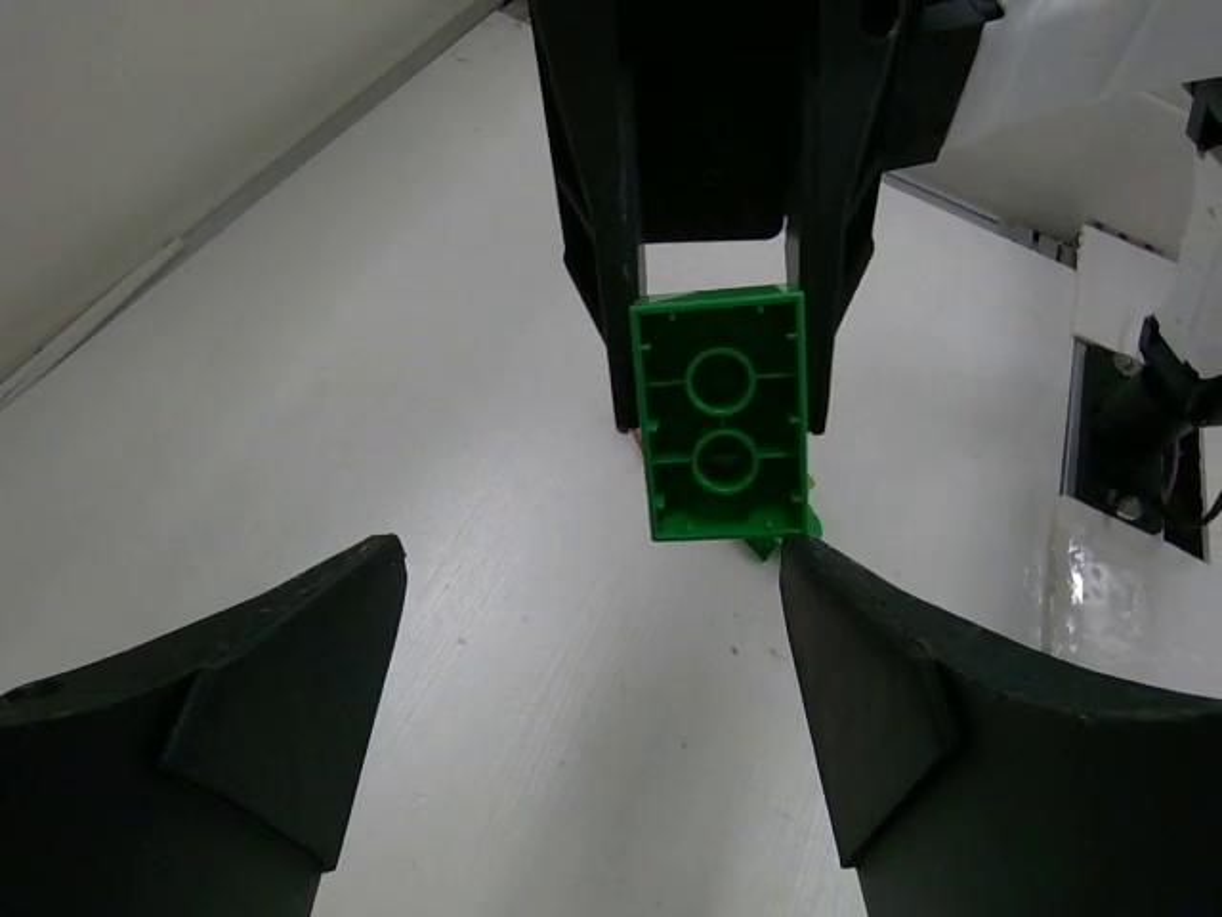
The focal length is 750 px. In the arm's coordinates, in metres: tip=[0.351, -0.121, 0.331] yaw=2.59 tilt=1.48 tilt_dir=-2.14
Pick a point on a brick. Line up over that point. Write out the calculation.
Brick: pixel (724, 411)
Where the gripper would land: (511, 816)
Offset right in the picture ≈ 0.023 m
Offset up in the picture ≈ 0.018 m
Picture right, in the arm's axes = (cos(yaw), sin(yaw)) = (cos(2.59), sin(2.59)) = (-0.852, 0.524)
Picture up, in the arm's axes = (-sin(yaw), cos(yaw)) = (-0.524, -0.852)
Move = offset right × picture right + offset up × picture up = 0.023 × (-0.852, 0.524) + 0.018 × (-0.524, -0.852) = (-0.029, -0.003) m
Goal = tip + move = (0.351, -0.121) + (-0.029, -0.003) = (0.322, -0.124) m
Length of the move = √((-0.029)² + (-0.003)²) = 0.029 m
Lined up already (within 0.02 m)? 0.029 ≥ 0.02, so no
